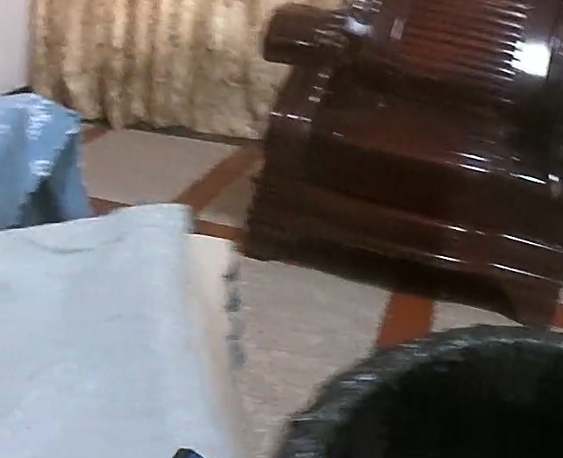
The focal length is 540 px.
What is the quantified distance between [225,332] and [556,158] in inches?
38.00

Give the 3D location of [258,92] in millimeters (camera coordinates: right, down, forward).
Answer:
(-108, -542, 2107)

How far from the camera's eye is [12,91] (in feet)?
7.444

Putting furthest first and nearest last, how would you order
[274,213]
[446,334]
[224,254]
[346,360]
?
1. [274,213]
2. [346,360]
3. [224,254]
4. [446,334]

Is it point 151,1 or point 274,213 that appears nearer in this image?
point 274,213

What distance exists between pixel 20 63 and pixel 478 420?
255.3 cm

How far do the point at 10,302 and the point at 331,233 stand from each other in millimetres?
976

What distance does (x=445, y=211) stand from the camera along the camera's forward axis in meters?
1.178

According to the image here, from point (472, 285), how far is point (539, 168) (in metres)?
0.361

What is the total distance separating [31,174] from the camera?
84.5cm

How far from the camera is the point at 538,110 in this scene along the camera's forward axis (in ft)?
4.556

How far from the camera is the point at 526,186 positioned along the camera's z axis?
1.093 metres

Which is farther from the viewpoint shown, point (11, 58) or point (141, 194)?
point (11, 58)

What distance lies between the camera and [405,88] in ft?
5.310

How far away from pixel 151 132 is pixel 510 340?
210.3 cm

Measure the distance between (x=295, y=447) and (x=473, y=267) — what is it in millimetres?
1031

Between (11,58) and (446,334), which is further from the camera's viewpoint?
(11,58)

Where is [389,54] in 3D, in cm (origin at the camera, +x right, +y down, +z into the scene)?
(31.7, -55.4, 161.2)

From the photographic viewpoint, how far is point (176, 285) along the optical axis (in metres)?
0.370

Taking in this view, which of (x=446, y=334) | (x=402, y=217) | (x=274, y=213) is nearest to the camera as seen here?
(x=446, y=334)

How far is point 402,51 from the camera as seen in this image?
63.14 inches

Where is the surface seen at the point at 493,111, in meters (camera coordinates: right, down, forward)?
(0.636, -0.378, 1.547)

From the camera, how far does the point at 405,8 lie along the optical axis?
62.20 inches
